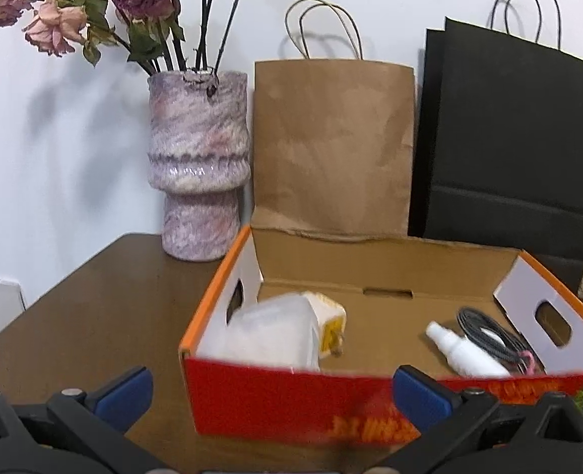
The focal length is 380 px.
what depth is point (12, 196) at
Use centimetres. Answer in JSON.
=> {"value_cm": 61.5}
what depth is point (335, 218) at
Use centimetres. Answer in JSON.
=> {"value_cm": 47.2}
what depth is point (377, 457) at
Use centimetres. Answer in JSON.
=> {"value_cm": 20.8}
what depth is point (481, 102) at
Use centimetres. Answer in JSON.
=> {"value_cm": 37.1}
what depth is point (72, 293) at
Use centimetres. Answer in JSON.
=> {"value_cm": 38.0}
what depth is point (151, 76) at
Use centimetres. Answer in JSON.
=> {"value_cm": 40.3}
